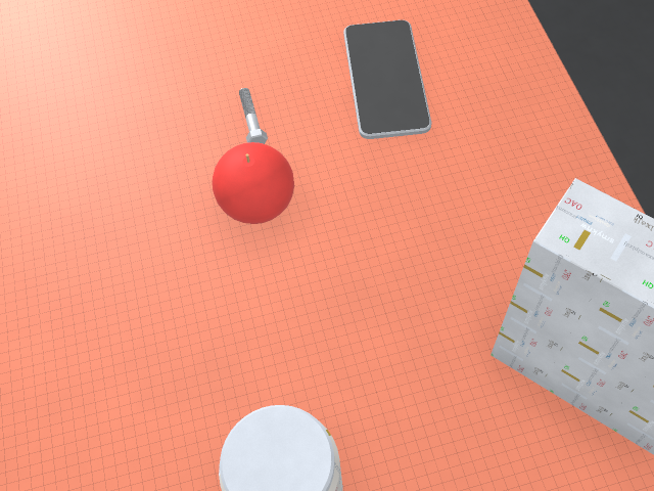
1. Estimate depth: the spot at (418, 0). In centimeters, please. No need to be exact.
92 centimetres
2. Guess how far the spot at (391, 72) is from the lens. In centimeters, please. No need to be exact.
86 centimetres
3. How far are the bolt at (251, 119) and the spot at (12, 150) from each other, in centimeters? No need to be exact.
25 centimetres
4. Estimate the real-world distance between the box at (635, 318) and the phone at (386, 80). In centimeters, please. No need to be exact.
43 centimetres
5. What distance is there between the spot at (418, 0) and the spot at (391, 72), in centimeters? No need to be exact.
12 centimetres
